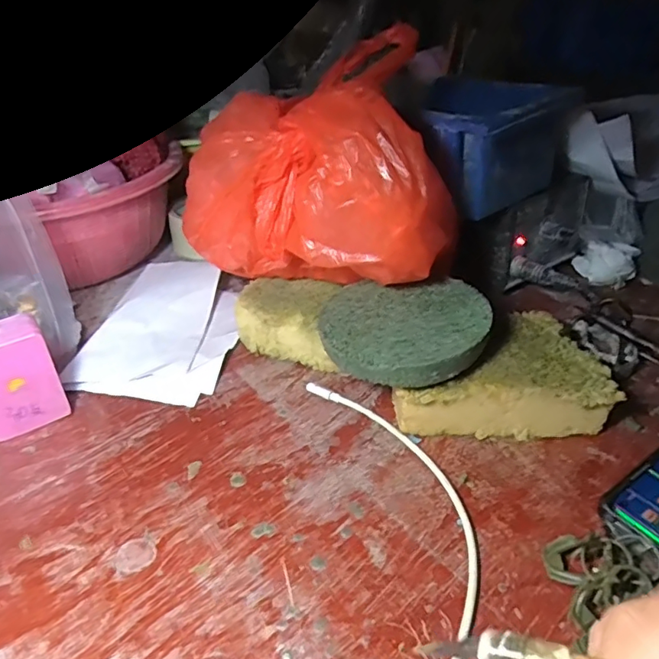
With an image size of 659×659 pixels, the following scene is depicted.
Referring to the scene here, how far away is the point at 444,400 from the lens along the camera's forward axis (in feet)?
1.07

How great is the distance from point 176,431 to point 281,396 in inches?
2.93

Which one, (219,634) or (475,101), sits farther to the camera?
(475,101)

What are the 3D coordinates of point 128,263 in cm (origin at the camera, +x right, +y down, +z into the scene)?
(-18.9, -6.2, 50.7)

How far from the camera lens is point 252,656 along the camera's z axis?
0.24m

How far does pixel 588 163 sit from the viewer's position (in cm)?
48.6

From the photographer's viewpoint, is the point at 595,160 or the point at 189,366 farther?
the point at 595,160

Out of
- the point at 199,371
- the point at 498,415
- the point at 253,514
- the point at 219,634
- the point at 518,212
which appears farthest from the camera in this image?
the point at 518,212

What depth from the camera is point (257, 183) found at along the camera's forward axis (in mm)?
355

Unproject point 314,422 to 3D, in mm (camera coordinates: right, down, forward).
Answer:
(-10, 62, 359)

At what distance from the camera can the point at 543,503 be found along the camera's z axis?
0.30 m

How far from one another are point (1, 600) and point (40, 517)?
4.6 centimetres

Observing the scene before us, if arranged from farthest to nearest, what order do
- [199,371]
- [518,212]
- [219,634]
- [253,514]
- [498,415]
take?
[518,212] → [199,371] → [498,415] → [253,514] → [219,634]

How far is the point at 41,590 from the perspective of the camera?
264 mm

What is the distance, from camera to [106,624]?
9.79 inches

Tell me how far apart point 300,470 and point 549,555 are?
14.2 cm

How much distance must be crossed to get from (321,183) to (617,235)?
34.6cm

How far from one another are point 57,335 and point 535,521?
0.35 meters

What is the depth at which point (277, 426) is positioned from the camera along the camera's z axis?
356 mm

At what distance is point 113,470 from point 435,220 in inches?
10.06

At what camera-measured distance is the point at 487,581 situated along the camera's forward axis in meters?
0.27

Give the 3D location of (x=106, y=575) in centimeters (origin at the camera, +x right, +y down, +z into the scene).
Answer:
(-11.2, 12.3, 27.0)

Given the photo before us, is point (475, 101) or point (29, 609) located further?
point (475, 101)
